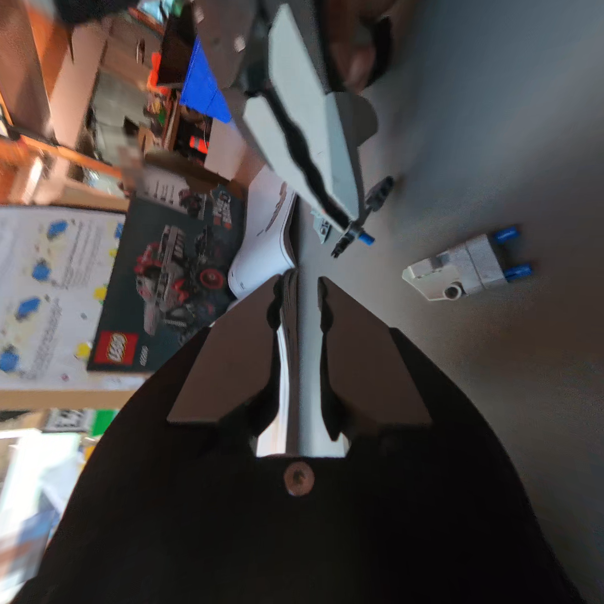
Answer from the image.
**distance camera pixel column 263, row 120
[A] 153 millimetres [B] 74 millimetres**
A

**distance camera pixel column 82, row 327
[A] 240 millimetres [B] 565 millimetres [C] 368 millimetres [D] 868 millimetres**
C

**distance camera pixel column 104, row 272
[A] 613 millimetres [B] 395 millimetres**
B

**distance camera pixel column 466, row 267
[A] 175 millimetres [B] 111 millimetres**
B

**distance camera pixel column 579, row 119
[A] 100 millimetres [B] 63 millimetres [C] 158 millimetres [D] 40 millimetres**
A

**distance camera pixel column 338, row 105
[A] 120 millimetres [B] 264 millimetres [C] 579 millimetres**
A

